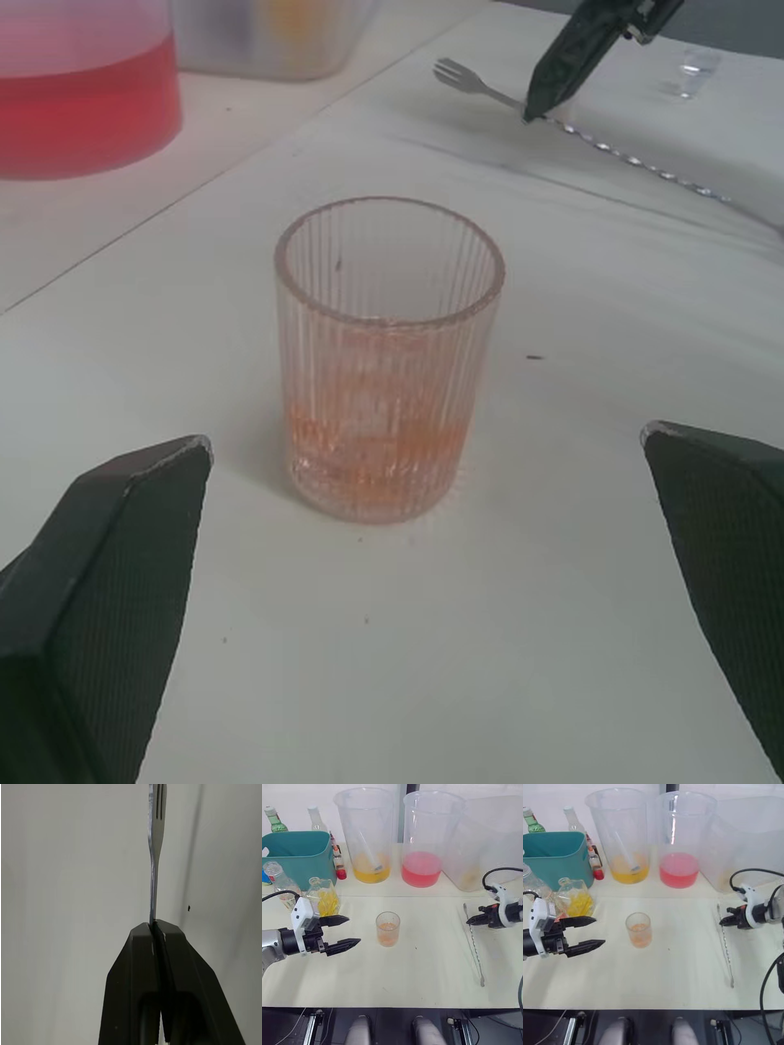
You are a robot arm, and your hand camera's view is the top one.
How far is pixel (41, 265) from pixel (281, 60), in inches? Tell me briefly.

Looks like 10.1 inches.

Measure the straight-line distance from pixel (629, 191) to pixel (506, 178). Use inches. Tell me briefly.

3.1 inches or so.

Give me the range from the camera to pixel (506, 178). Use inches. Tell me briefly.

That's 16.6 inches.

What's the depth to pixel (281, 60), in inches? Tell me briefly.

Close to 19.2 inches.

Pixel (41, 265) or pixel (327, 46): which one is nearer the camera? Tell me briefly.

Pixel (41, 265) is nearer.

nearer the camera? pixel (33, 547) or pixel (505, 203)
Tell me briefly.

Pixel (33, 547) is in front.

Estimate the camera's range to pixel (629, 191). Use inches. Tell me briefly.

It's 16.4 inches away.

